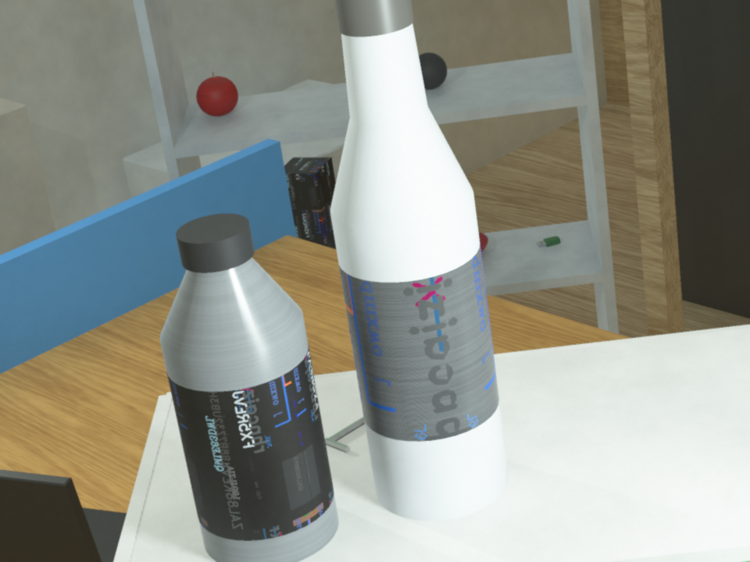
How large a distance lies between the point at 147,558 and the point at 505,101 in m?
1.740

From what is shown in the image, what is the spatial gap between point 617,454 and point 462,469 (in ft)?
0.266

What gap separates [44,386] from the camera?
164.1 cm

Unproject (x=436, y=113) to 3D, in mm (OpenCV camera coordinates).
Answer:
(87, -238, 2405)

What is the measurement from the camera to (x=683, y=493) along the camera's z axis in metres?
0.725

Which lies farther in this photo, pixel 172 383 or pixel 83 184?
pixel 83 184

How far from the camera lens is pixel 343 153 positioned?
2.267 ft

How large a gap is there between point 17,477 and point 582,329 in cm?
70.5

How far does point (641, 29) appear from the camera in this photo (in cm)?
303.6

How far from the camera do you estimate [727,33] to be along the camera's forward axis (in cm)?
329.3

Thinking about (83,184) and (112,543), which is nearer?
(112,543)

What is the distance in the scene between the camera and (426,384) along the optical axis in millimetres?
705

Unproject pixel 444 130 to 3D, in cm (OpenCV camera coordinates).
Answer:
(18.1, -39.3, 442.0)

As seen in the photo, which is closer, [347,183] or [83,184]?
[347,183]

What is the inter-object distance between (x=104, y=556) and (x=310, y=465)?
2.162 feet

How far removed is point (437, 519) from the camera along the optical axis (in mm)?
733

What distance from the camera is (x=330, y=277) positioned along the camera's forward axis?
178.2 cm
